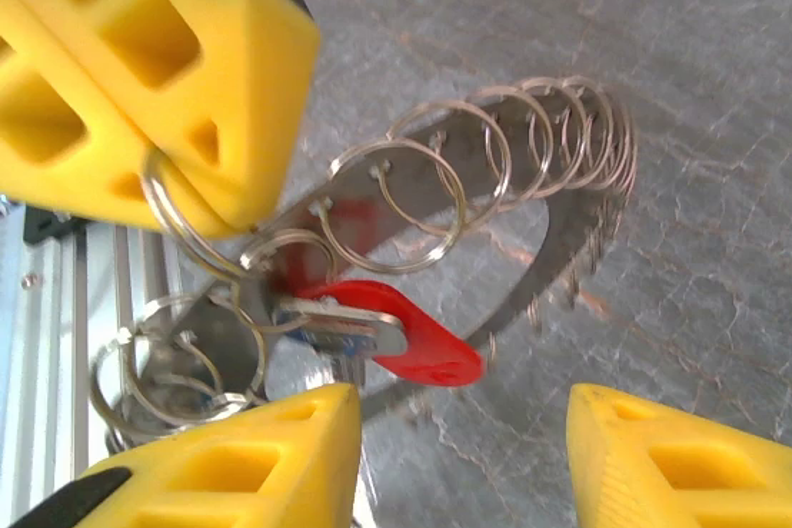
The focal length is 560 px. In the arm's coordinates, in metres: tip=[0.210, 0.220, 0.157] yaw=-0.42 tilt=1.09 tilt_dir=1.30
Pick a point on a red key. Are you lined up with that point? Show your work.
Red key: at (415, 349)
Where the gripper would land, going straight down: (572, 511)
Offset right in the picture ≈ -0.014 m
Offset up in the picture ≈ 0.017 m
Picture right, in the arm's axes = (cos(yaw), sin(yaw)) = (cos(-0.42), sin(-0.42)) = (0.913, -0.408)
Picture up, in the arm's axes = (-sin(yaw), cos(yaw)) = (0.408, 0.913)
Move = offset right × picture right + offset up × picture up = -0.014 × (0.913, -0.408) + 0.017 × (0.408, 0.913) = (-0.006, 0.021) m
New position = tip + move = (0.210, 0.220) + (-0.006, 0.021) = (0.204, 0.241) m
Distance to move = √((-0.006)² + 0.021²) = 0.022 m
Lined up (within 0.02 m)? 0.022 ≥ 0.02, so no
